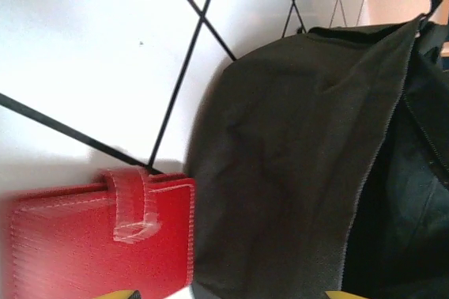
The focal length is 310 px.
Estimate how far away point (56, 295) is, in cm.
12.8
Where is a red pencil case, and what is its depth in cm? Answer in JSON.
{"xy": [101, 245], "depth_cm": 14.1}
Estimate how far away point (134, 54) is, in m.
0.155
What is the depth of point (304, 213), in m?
0.161
